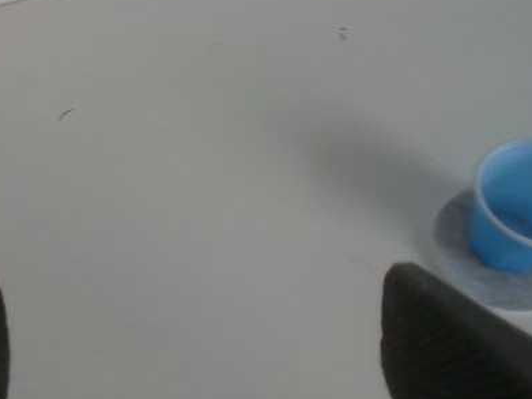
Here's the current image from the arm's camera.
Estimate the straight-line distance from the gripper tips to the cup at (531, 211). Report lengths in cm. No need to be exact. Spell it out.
Thirty-six centimetres
